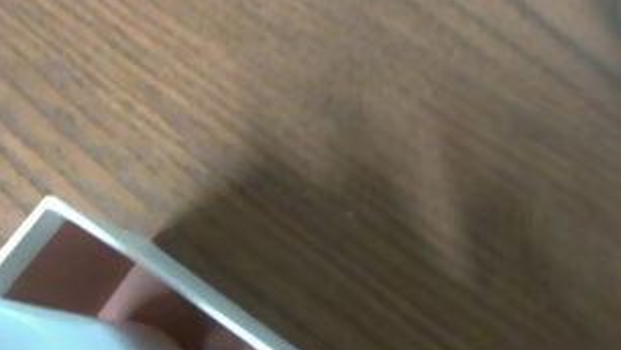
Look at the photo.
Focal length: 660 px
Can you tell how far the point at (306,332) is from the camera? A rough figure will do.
9 in
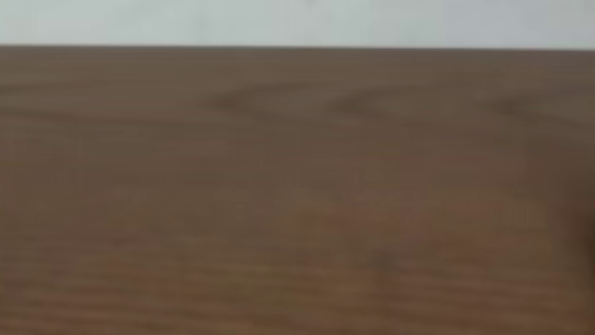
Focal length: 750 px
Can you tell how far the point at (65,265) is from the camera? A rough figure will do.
15 in
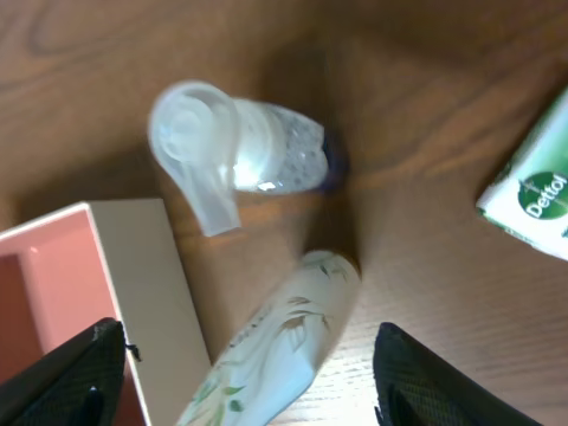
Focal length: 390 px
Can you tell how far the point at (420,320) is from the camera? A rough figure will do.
11 in
